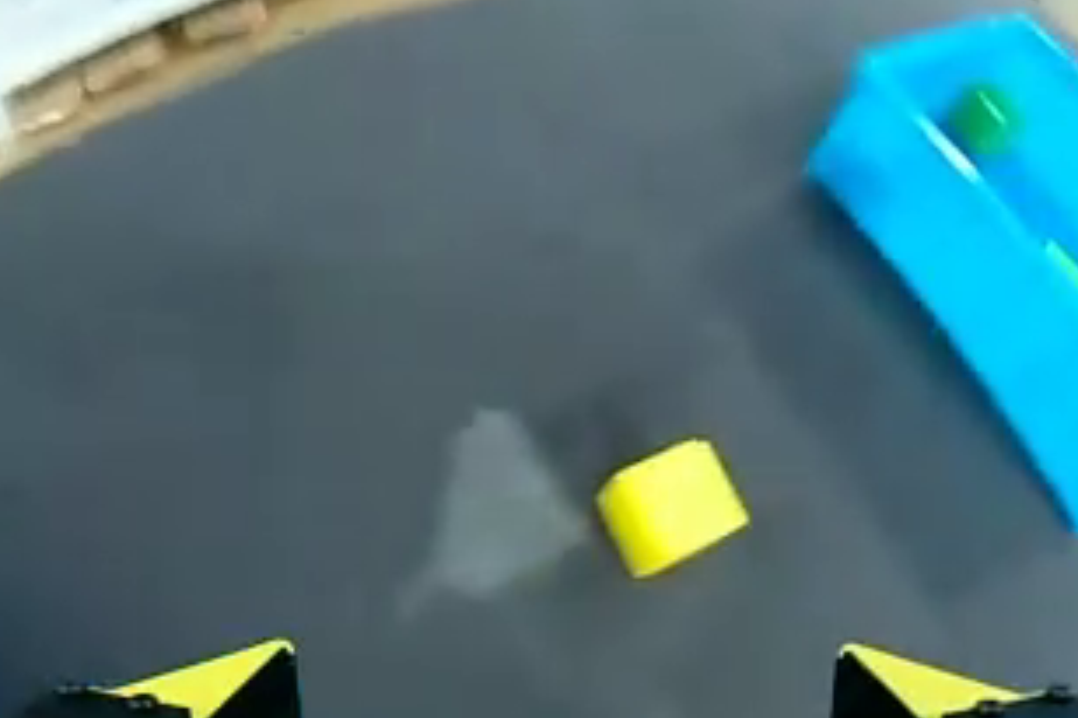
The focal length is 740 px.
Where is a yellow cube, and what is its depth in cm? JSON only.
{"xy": [673, 502], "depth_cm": 22.1}
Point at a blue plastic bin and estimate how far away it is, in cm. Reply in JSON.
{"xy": [1030, 299], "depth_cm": 24.8}
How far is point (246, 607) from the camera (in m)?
0.219
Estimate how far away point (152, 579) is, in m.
0.217
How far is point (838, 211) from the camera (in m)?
0.324
